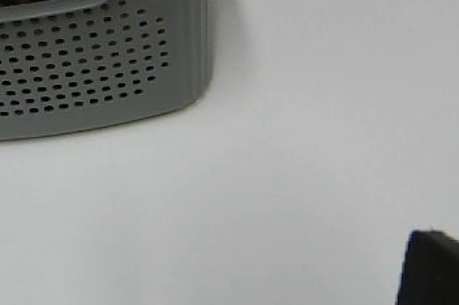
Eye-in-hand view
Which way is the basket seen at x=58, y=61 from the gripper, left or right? Should be left.
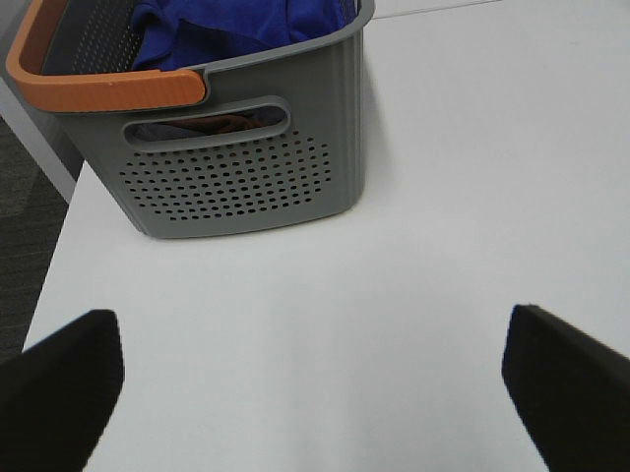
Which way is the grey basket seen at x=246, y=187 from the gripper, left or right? Should be left.
